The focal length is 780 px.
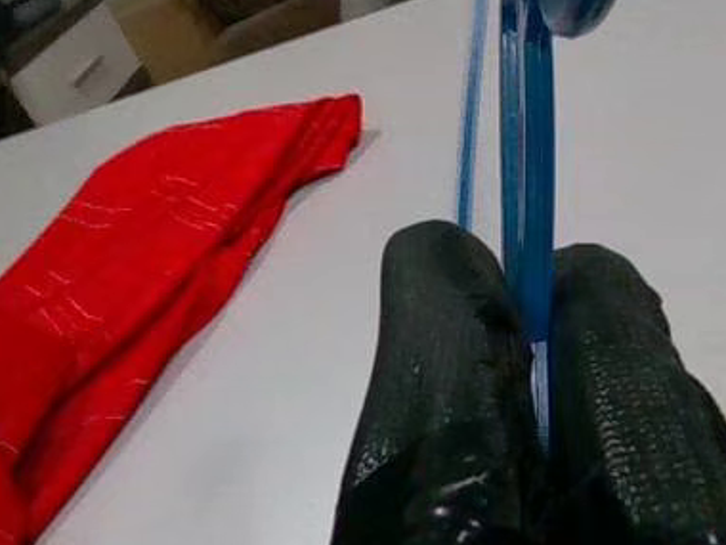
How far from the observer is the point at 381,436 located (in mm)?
64

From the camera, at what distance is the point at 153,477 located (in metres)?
0.30

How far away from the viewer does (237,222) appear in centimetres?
40.7

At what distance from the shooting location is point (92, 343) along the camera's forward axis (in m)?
0.36

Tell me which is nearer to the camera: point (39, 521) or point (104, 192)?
point (39, 521)

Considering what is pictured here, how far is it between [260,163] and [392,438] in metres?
0.38

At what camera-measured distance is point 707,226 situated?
10.89 inches

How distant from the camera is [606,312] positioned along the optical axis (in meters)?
0.08

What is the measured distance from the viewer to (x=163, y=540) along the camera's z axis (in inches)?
10.76

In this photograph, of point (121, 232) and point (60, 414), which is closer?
point (60, 414)

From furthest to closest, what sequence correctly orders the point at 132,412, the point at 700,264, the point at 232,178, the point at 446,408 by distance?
1. the point at 232,178
2. the point at 132,412
3. the point at 700,264
4. the point at 446,408

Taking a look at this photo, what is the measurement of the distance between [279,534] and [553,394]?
7.81 inches

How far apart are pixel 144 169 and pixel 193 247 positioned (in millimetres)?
139

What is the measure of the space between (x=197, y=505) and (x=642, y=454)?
24.0 cm

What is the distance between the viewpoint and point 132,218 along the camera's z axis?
1.536ft

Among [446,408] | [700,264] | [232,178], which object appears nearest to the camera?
[446,408]

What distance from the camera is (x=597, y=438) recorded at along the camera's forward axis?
6.4 cm

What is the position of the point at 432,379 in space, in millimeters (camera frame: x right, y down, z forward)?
(6, 9, 65)

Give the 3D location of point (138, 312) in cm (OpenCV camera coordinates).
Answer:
(-10.0, 1.7, 36.7)

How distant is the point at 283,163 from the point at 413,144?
72mm

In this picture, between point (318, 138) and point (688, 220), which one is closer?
point (688, 220)

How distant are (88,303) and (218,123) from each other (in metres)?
0.16

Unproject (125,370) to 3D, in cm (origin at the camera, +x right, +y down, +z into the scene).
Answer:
(-9.9, 4.0, 34.8)
